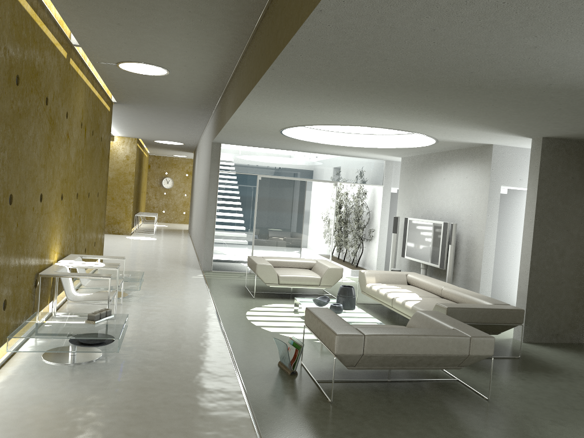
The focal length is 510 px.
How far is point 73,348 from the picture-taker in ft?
14.6

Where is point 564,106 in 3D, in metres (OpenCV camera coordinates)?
(2.55, -1.05, 4.73)

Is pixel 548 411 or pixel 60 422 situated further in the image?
pixel 548 411

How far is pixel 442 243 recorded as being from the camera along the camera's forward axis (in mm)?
8363

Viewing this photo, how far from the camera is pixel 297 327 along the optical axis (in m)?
6.54

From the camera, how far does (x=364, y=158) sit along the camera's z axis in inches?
446

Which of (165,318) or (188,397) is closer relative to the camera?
(188,397)

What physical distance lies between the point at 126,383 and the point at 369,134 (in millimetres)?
6399

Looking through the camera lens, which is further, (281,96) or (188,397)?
(281,96)

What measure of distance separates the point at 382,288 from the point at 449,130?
248cm

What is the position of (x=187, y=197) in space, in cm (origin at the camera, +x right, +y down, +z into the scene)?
(-520, -107, 2528)

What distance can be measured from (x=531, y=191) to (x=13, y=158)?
6.03 metres

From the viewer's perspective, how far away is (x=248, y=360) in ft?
16.6

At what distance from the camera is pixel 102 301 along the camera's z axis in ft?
23.4

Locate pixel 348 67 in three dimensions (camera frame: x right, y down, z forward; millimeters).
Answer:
(438, -1185, 3944)

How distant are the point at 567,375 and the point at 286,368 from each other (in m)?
3.05

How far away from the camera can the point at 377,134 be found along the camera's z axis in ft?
29.9

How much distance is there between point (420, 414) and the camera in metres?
4.06

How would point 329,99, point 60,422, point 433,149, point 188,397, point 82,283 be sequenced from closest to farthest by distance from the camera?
point 60,422
point 188,397
point 329,99
point 82,283
point 433,149

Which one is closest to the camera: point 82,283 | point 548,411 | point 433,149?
point 548,411

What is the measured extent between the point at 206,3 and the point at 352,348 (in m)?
3.23

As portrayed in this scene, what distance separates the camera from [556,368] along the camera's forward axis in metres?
5.60

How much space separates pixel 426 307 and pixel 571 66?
357 cm
